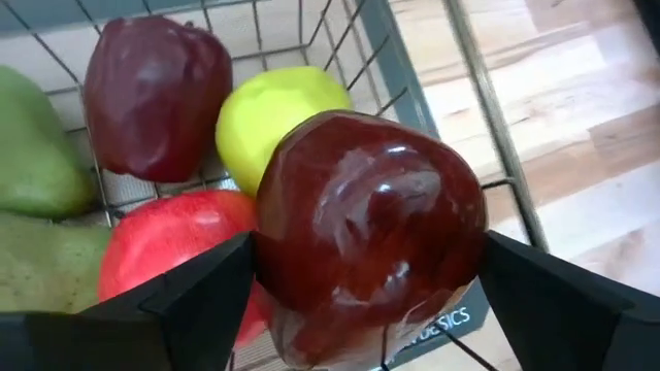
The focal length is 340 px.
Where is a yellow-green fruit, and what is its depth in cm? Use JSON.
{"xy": [264, 123], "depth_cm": 14.9}
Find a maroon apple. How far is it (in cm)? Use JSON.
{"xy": [366, 223], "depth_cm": 8.2}
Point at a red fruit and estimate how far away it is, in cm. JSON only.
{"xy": [176, 242], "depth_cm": 12.8}
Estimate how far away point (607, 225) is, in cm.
25.6
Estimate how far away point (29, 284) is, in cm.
12.9
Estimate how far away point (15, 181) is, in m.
0.157
